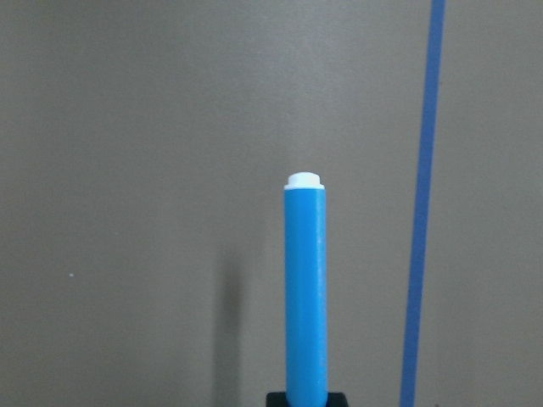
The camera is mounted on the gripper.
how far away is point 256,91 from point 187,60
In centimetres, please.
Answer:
4.7
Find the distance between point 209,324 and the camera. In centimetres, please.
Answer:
23.8
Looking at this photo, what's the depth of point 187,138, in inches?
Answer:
9.5
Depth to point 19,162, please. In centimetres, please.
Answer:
22.7
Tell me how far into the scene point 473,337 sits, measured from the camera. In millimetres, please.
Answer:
262
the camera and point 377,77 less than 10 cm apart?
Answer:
no
